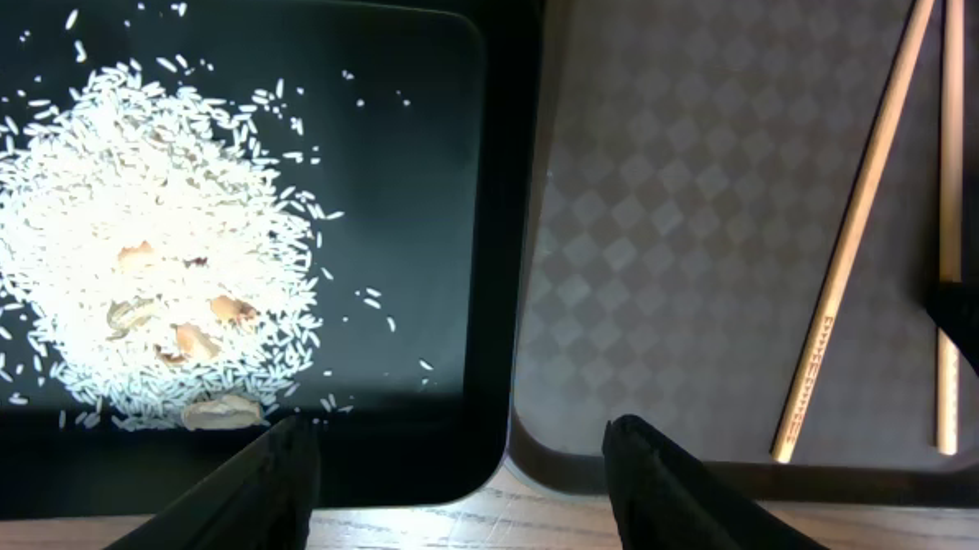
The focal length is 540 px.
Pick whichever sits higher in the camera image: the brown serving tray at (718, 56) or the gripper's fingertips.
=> In the camera image, the brown serving tray at (718, 56) appears higher than the gripper's fingertips.
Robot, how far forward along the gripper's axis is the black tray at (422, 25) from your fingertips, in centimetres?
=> The black tray at (422, 25): 14.2 centimetres.
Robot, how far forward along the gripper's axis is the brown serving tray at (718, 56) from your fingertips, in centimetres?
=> The brown serving tray at (718, 56): 15.9 centimetres.
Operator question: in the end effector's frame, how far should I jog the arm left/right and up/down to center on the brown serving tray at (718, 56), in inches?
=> You'd move 4.2 inches right and 2.0 inches up.
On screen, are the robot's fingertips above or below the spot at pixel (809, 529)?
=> The robot's fingertips appear above the spot at pixel (809, 529) in the 2D image.
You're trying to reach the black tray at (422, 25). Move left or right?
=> Hmm, left.
